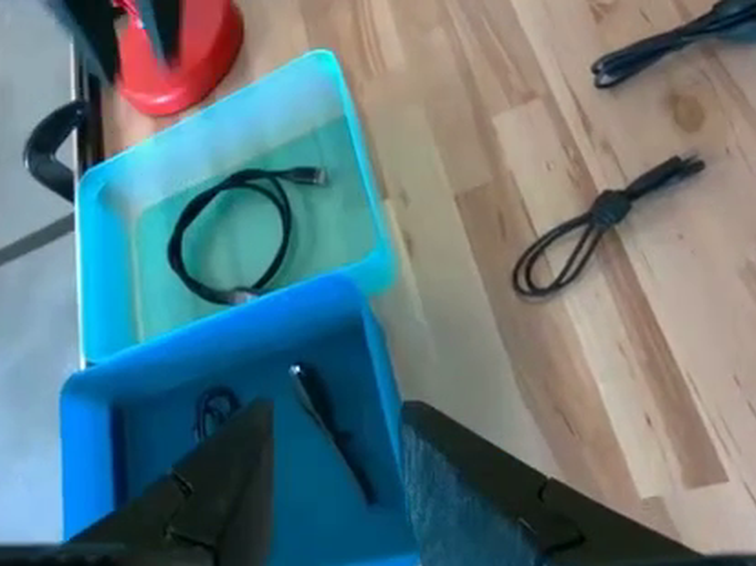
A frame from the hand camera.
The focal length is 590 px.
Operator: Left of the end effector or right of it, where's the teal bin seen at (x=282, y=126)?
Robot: Confirmed: left.
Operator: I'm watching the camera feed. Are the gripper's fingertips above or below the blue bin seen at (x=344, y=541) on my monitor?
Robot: In the frame, the gripper's fingertips are above the blue bin seen at (x=344, y=541).
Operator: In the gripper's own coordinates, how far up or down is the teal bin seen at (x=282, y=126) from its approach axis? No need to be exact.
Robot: The TCP, moving up or down in the gripper's own frame to center on the teal bin seen at (x=282, y=126), needs to go 5 centimetres up.
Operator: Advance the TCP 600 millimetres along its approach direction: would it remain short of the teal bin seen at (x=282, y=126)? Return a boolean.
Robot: False
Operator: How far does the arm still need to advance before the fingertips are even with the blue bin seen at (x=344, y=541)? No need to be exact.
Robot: Close to 23 centimetres.
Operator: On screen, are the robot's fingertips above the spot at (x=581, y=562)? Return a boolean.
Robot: True.
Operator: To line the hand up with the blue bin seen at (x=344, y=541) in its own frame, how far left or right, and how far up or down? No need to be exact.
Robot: Go 2 centimetres to the right and 21 centimetres down.
